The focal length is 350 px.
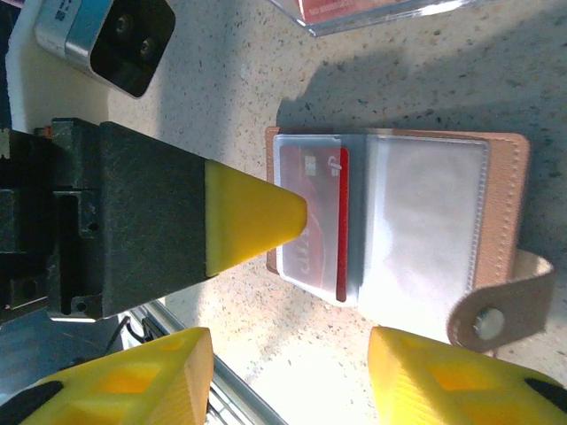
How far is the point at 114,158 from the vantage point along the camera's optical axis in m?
0.102

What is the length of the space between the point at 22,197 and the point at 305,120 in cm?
15.2

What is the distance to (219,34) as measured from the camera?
26.4cm

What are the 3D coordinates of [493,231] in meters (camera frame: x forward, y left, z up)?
(0.127, -0.077, -0.006)

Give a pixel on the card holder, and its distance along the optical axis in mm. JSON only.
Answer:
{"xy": [416, 222], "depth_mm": 154}

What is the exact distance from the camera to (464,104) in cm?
14.0

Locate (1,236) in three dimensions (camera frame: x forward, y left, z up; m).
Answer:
(0.098, 0.081, -0.006)

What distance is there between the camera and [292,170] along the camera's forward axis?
20.9 cm

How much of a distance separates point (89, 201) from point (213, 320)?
0.287 m

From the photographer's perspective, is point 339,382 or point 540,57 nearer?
point 540,57

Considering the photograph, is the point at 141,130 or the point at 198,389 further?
the point at 141,130

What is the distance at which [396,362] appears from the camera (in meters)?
0.071

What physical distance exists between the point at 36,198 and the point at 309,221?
13.5 centimetres

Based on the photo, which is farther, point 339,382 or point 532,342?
point 339,382

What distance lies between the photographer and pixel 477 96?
13.6 centimetres

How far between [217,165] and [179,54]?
0.267 metres

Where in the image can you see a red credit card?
(312, 213)

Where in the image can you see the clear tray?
(354, 13)

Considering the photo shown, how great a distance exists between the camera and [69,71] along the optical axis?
13.5 cm

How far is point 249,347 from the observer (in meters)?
0.320
